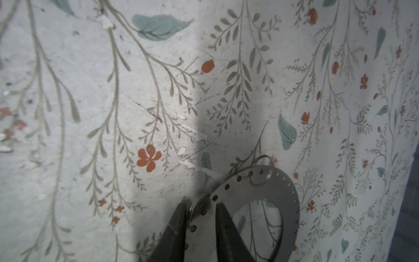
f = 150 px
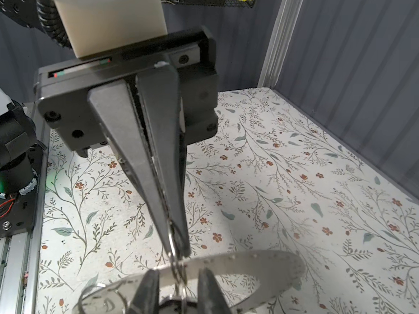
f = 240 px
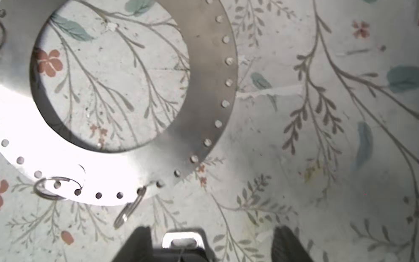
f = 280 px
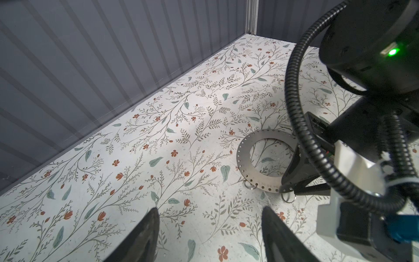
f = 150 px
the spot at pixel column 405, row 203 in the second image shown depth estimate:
21.6 in
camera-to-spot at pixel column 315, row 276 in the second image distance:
15.7 in
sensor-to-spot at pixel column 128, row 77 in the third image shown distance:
6.2 in
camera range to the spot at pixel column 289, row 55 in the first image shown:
4.5 in
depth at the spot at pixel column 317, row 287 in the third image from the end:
15.2 in
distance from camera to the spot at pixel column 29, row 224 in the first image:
2.7 in
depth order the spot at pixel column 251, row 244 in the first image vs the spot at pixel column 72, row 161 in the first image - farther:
the spot at pixel column 251, row 244 in the first image
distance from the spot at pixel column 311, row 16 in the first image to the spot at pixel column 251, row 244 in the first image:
7.4 in
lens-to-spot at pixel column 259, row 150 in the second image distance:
23.8 in
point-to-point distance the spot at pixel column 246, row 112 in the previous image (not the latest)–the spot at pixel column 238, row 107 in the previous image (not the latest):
0.2 in
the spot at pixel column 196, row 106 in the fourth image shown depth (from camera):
16.9 in
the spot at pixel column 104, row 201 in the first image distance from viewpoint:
3.2 in
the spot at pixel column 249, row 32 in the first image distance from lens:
3.9 in
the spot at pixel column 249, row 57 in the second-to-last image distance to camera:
6.2 in
